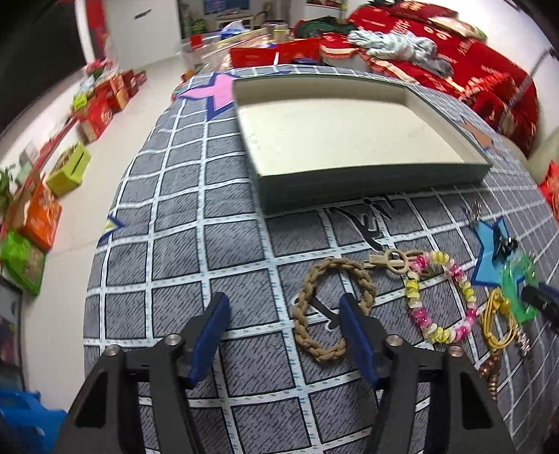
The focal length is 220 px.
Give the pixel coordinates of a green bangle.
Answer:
(521, 281)

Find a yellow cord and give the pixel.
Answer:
(500, 317)

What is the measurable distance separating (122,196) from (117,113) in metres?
2.437

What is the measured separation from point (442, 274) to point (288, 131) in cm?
19.7

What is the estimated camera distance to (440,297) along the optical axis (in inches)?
4.73

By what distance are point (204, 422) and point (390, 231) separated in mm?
177

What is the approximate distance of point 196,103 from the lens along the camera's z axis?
0.279m

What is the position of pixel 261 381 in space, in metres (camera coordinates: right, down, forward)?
(-0.010, 0.082, 0.097)

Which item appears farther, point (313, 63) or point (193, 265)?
point (313, 63)

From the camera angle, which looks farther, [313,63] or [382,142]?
[313,63]

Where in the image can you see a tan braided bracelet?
(329, 306)

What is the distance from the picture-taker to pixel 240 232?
148 mm

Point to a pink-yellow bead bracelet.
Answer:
(442, 292)

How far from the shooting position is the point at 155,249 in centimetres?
14.2

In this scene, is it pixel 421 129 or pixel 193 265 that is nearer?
pixel 193 265

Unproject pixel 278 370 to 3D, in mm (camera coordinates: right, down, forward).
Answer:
(-1, 77, 101)

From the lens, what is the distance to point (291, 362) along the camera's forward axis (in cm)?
10.3

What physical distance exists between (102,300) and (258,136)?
20.5cm

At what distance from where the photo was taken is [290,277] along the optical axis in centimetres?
13.1

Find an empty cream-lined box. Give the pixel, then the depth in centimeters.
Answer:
[353,127], 22.7 centimeters

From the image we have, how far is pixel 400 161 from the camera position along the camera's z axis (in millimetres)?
197

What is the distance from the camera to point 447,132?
0.233 m
